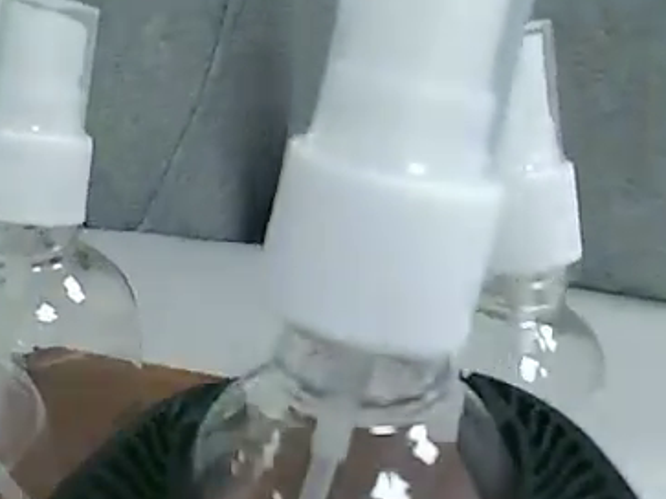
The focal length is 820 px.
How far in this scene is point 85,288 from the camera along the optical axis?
0.188m

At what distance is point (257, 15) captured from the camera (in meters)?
0.395

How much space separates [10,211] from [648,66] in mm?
271

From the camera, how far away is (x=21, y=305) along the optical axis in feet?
0.583

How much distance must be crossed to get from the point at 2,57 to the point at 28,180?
0.078 ft

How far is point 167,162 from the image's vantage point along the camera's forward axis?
1.473 feet

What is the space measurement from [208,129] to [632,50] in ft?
0.686

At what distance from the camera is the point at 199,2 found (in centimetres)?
40.6

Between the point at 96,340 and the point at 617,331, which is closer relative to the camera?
the point at 96,340

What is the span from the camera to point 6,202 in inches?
6.63

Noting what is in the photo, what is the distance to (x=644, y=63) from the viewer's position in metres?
0.344

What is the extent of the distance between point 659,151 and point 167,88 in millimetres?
242

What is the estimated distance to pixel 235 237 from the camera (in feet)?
1.480

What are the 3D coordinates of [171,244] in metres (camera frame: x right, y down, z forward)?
(-0.086, -0.002, 0.445)

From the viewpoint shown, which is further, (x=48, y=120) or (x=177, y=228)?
(x=177, y=228)

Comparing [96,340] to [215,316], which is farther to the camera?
[215,316]

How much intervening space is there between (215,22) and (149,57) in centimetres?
4.4

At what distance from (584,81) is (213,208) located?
8.02 inches

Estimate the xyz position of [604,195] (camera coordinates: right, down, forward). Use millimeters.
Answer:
(121, -24, 367)

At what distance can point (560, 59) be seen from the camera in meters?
0.351

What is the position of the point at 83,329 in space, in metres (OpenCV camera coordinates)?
(-0.056, 0.018, 0.188)
